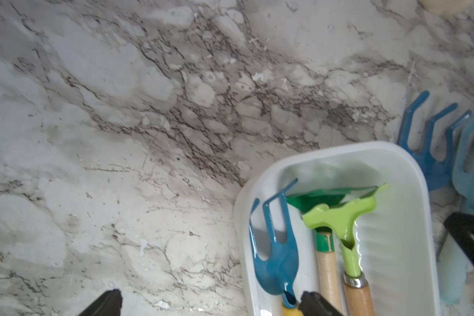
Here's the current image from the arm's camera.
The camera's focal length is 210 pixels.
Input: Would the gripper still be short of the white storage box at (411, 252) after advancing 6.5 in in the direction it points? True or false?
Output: false
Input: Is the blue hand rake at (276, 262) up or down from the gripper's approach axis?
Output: down
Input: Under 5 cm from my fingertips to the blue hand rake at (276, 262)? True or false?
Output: false
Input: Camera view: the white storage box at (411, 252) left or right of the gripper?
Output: right
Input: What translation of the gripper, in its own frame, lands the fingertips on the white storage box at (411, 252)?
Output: right by 7.3 in, down by 2.0 in, forward by 3.2 in
